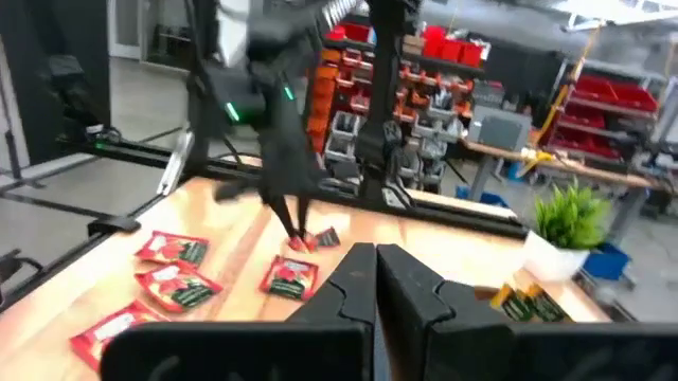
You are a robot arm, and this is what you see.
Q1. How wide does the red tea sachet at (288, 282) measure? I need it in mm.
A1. 62

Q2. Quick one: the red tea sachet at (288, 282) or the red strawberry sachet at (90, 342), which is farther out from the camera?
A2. red tea sachet

